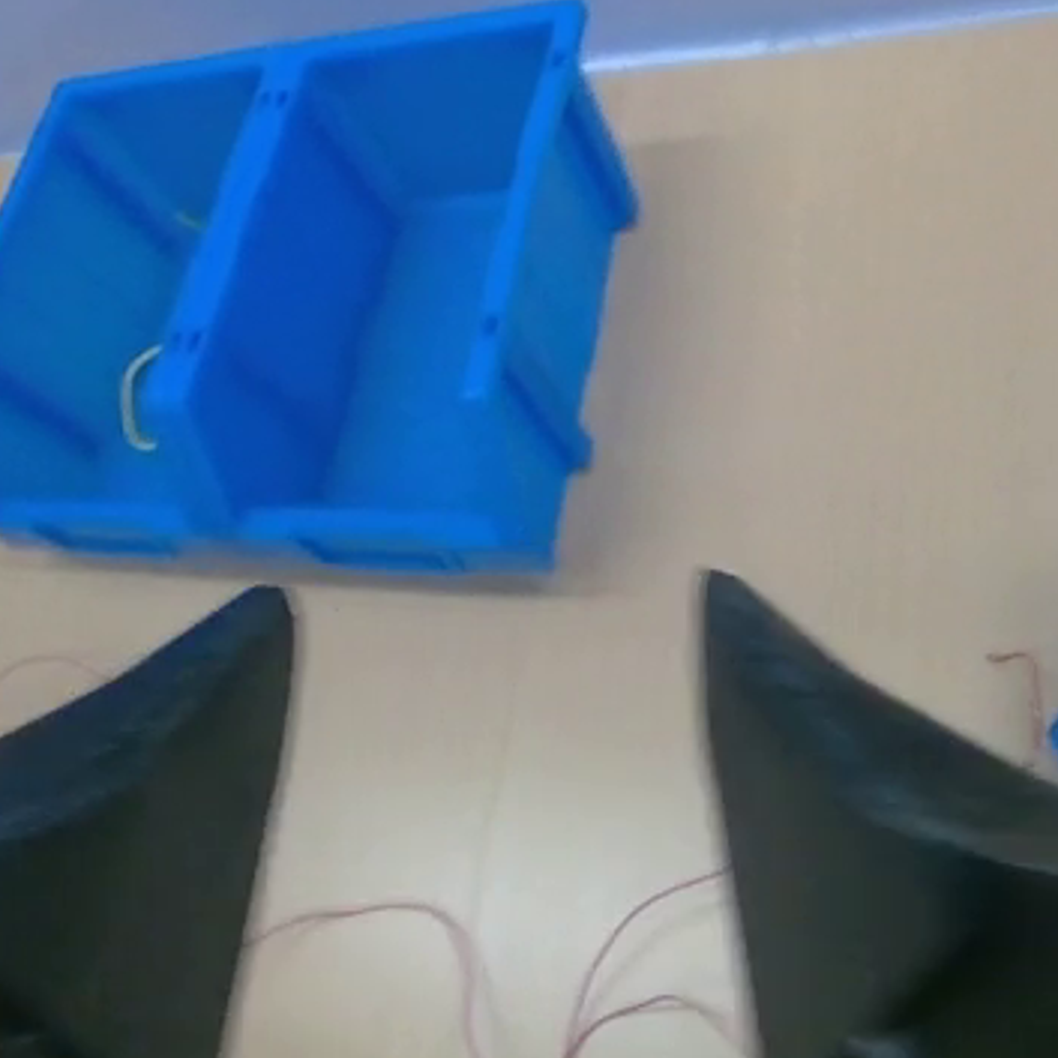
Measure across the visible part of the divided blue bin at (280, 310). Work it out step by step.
True span ~ 24.0 cm
Opposite edges: (258, 552), (291, 46)
Span in pixels = sqrt((291 - 258)**2 + (552 - 46)**2) = 507 px
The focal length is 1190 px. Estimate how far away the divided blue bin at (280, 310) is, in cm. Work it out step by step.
Depth = focal length * true span / span in pixels = 1190 * 24.0 / 507 = 56.3 cm
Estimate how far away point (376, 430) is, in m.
0.586
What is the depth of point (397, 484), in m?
0.571
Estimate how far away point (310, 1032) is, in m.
0.464
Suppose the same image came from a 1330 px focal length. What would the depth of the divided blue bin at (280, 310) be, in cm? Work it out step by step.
Depth = focal length * true span / span in pixels = 1330 * 24.0 / 507 = 63.0 cm
